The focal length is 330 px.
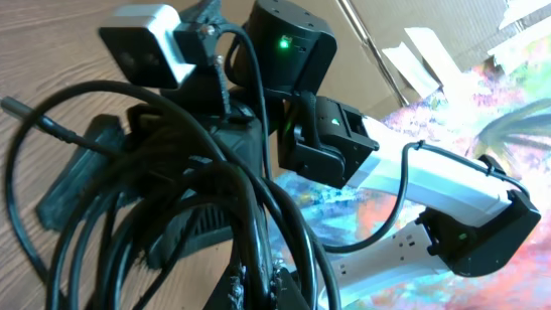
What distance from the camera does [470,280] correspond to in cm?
126.0

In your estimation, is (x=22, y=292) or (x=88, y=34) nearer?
(x=22, y=292)

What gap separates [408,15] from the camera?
2.723 feet

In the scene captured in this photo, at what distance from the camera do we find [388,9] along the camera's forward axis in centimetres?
82.5

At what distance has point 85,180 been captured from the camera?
186 millimetres

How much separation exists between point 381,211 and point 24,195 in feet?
3.33

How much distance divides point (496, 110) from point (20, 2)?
1.14 metres

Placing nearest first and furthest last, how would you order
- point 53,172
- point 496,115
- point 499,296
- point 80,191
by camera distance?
point 80,191 → point 53,172 → point 496,115 → point 499,296

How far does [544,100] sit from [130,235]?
3.741 ft

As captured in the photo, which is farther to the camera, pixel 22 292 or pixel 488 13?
pixel 488 13

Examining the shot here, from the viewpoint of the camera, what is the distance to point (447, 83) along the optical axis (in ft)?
3.00

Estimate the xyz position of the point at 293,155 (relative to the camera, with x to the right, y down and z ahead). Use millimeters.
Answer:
(15, 1, 285)

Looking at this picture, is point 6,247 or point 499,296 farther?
point 499,296

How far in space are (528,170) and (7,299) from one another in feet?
4.21

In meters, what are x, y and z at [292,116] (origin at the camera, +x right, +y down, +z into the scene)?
(0.015, -0.034, 0.290)

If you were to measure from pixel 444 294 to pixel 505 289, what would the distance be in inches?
8.57

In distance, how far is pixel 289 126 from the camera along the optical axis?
29.4 centimetres

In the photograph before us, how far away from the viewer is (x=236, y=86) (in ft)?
0.90

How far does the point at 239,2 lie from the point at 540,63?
0.80 metres

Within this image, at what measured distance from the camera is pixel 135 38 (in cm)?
17.5

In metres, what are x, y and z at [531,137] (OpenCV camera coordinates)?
(0.751, -0.051, 0.985)

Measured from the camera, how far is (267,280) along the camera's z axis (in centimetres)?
8.7

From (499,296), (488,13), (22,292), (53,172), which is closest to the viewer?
(22,292)
